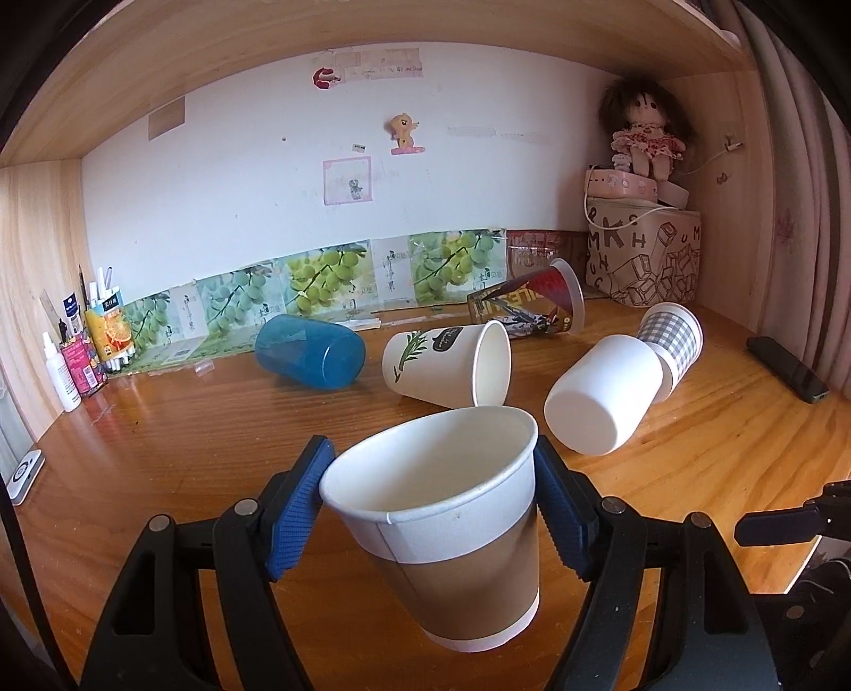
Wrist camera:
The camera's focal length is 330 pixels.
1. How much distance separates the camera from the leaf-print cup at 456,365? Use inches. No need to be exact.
About 8 inches
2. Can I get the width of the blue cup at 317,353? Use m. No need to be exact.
About 0.06 metres
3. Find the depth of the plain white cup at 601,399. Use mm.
About 167 millimetres
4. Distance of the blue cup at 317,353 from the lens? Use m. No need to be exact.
About 0.27 metres
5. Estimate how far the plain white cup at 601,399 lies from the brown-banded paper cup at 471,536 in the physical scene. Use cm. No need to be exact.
About 13 centimetres
